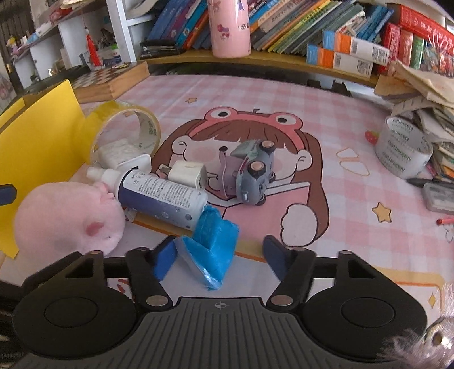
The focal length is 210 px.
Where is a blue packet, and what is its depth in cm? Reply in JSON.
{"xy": [213, 244], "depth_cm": 13.3}
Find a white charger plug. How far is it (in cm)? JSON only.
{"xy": [187, 174], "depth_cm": 18.2}
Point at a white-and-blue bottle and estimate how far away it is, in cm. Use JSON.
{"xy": [162, 196], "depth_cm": 15.5}
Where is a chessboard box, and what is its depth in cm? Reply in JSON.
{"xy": [111, 78], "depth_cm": 37.7}
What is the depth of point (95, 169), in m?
0.169
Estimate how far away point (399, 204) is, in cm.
16.6
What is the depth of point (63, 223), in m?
0.118
